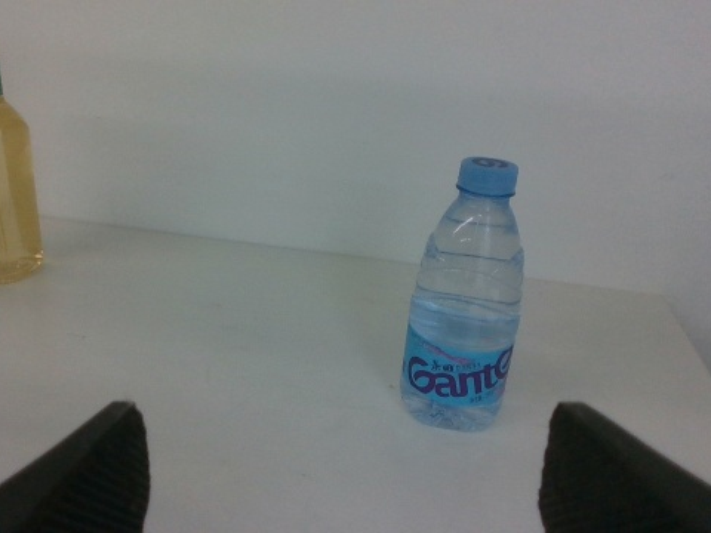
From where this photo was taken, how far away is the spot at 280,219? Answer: 66.6 centimeters
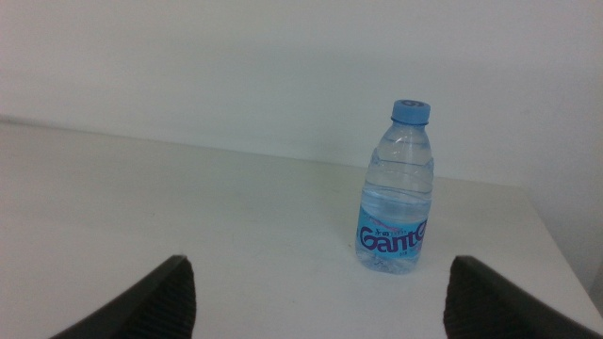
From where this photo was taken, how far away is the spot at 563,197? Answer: 62.0 centimeters
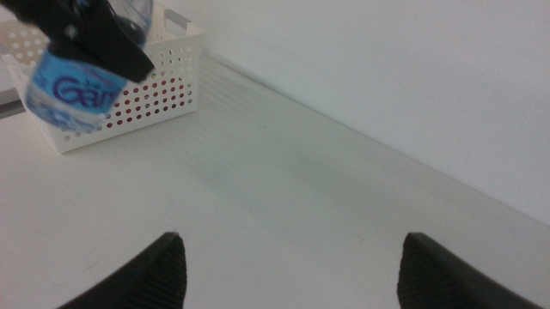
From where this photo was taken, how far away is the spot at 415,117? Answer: 61.7 centimeters
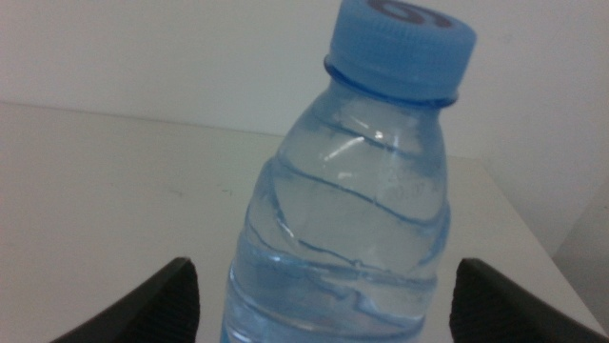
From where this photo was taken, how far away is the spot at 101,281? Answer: 22.4 centimeters
